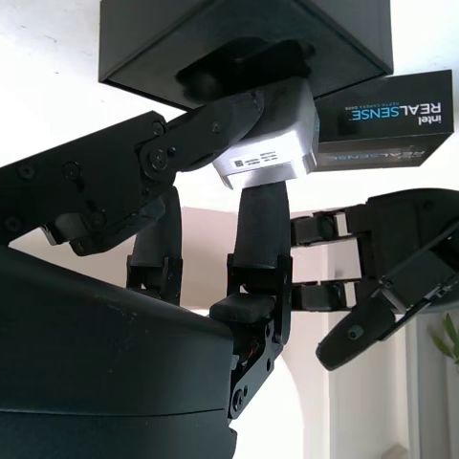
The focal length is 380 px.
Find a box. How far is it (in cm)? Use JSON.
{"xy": [185, 54], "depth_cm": 14.0}
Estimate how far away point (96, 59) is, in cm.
21.9
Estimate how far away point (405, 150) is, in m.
0.260
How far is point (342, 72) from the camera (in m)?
0.154
